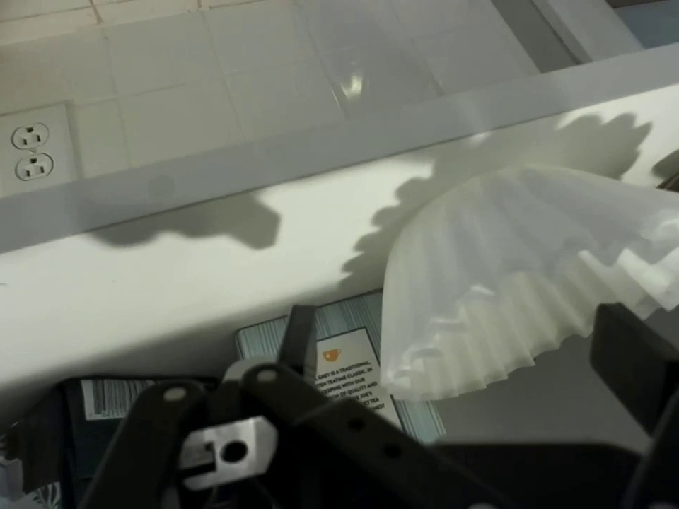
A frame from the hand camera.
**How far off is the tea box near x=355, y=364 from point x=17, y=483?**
14.6 centimeters

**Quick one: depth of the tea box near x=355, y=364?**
25.2 centimeters

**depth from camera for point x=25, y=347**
19.9 centimeters

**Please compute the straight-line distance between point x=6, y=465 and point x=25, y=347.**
5.4 centimeters

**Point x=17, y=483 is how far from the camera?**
21.0 centimeters

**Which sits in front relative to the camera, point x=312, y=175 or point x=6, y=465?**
point x=312, y=175

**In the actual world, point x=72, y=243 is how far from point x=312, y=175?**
7.4 centimeters

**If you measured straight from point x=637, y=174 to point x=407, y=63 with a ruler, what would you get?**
39.6 centimeters

